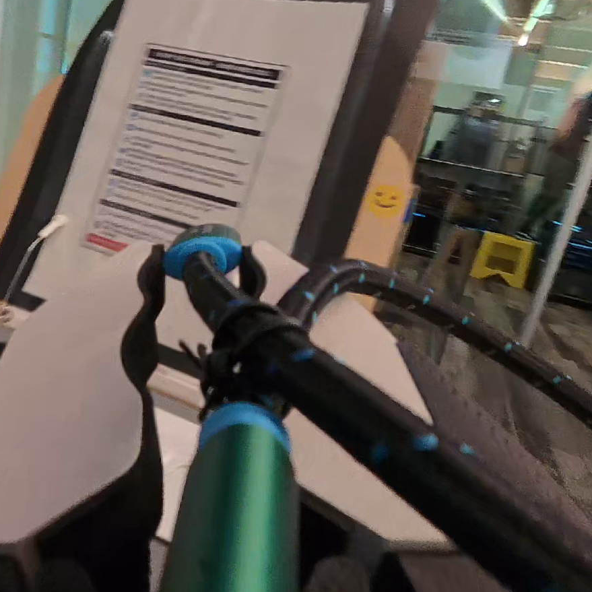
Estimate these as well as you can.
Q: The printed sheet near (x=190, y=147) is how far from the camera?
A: 418 millimetres
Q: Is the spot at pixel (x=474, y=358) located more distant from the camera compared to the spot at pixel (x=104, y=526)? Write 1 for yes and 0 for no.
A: 1
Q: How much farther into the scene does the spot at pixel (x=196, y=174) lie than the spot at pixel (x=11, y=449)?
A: 345 millimetres
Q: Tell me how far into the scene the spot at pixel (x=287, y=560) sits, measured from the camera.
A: 58 millimetres
